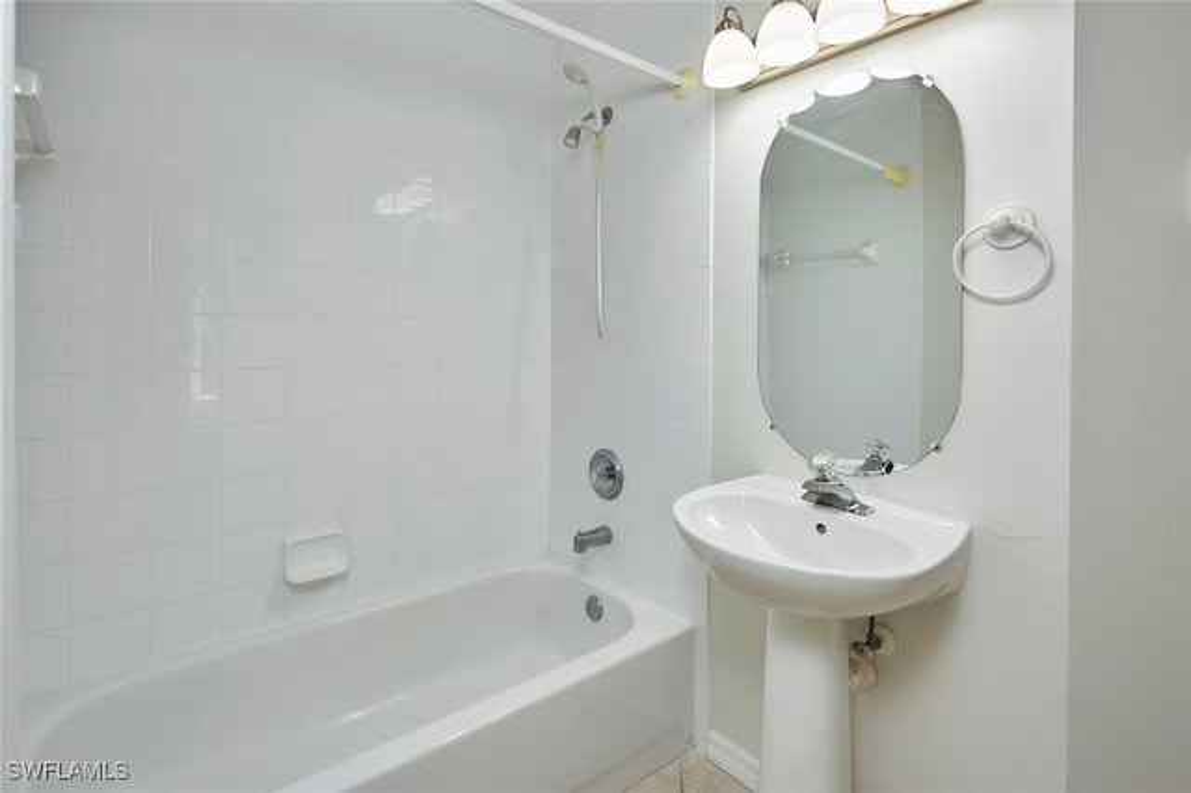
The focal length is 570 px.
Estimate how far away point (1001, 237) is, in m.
1.063
